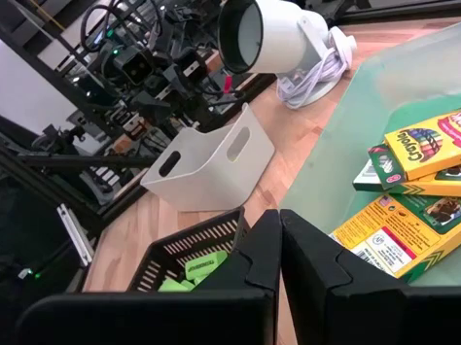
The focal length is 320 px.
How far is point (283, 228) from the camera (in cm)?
9.2
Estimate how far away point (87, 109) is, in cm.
197.6
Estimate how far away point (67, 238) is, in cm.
81.0
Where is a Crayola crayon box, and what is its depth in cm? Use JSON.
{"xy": [406, 231], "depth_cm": 23.1}
